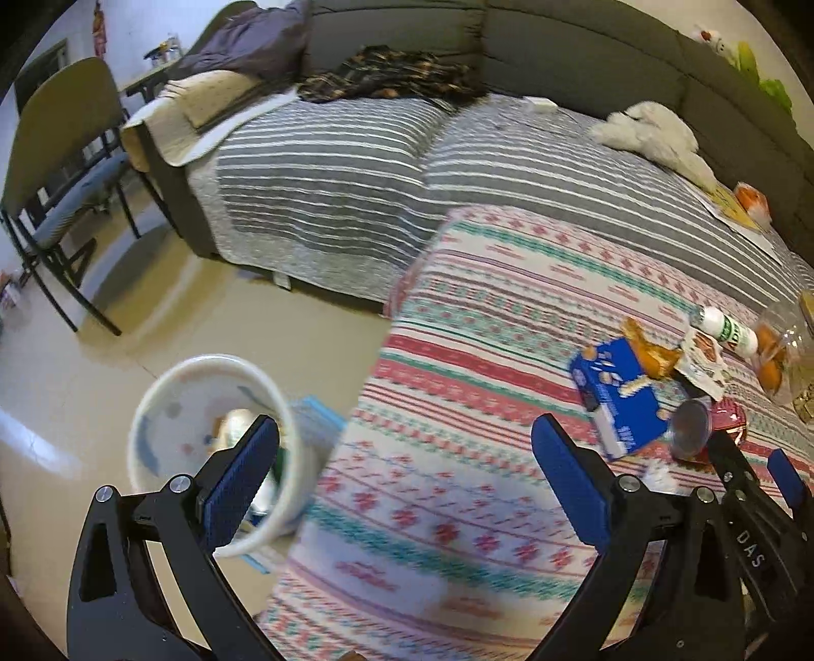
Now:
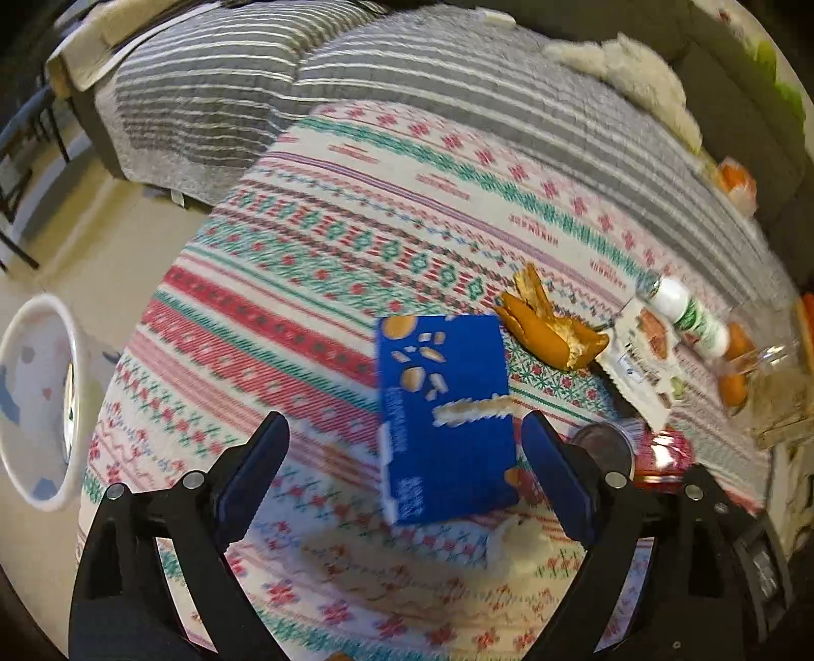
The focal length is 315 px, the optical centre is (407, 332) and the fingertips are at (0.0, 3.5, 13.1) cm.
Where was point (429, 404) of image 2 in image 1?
[616, 388]
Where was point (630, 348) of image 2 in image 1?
[693, 358]
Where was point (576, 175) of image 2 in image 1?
[638, 247]
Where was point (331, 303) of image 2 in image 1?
[531, 355]
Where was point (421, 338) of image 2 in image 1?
[600, 357]
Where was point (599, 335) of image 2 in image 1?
[675, 352]
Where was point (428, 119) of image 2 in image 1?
[541, 221]
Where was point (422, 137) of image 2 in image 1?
[543, 237]
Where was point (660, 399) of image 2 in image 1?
[717, 384]
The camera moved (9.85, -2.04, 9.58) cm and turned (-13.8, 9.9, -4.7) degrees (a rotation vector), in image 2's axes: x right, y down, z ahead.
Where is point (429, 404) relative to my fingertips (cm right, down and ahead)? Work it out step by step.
Match in image 1: (616, 388)
Lens distortion: too large to triangulate
Depth ≈ 12.8 cm
Right of the camera = (x − centre x) × depth ÷ focal length = (429 − 407) × 12.8 ÷ 315 = 0.9 cm
Down from the camera = (y − centre y) × depth ÷ focal length = (404 − 332) × 12.8 ÷ 315 = 2.9 cm
From the fingertips = (right, down, depth) − fingertips = (0.9, 2.9, 12.8) − (0.0, 3.5, 13.1) = (0.9, -0.6, -0.3) cm
Would closing now pinch that exact spot? yes
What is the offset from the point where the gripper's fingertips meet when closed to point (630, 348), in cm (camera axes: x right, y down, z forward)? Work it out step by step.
Match in image 1: (693, 358)
Lens distortion: too large to triangulate
Depth ≈ 16.6 cm
Right of the camera ≈ 14.5 cm
Down from the camera ≈ 1.0 cm
From the fingertips = (right, down, depth) − fingertips = (14.5, 1.0, 16.6) − (0.0, 3.5, 13.1) = (14.5, -2.5, 3.5) cm
Would closing now pinch that exact spot? no
